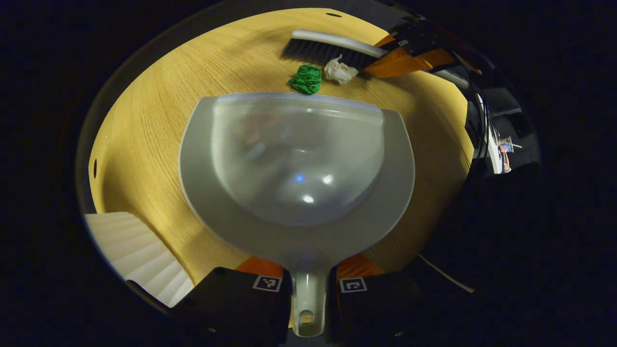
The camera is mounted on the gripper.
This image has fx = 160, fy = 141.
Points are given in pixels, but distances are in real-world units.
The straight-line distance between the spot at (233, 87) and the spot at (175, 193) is 170 millimeters.
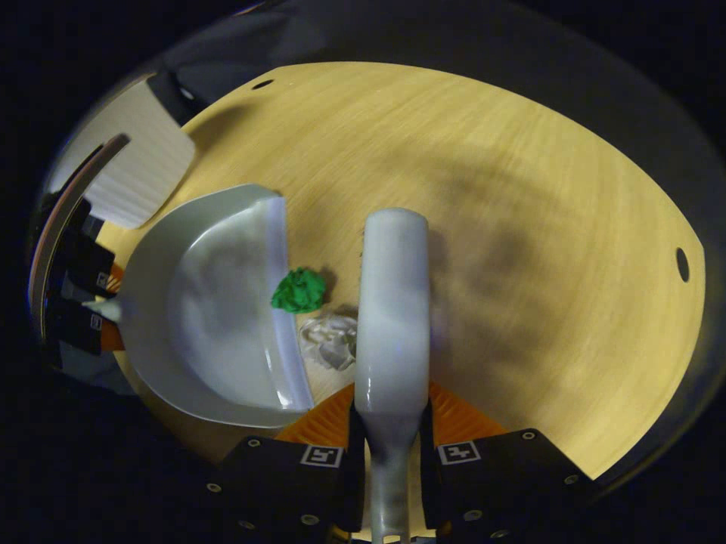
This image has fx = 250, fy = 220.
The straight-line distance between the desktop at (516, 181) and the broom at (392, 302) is 185 millimeters.
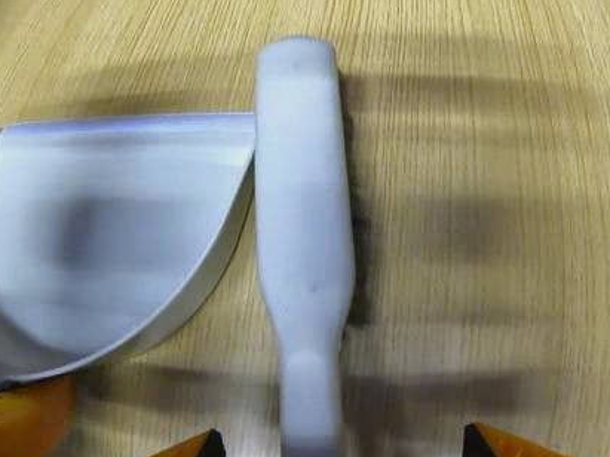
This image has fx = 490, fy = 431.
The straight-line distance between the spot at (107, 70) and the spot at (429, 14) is 191 millimeters.
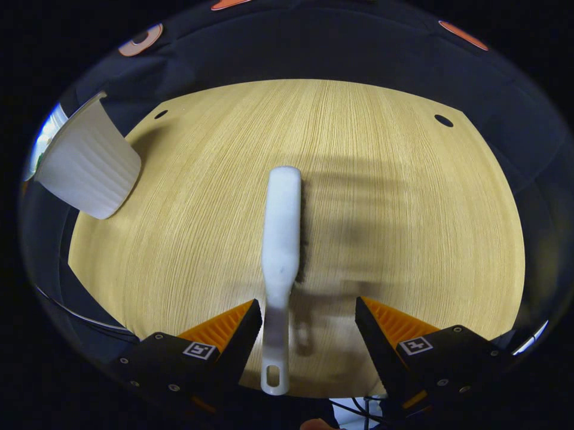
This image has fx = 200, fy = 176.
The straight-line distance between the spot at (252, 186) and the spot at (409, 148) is 264 millimeters.
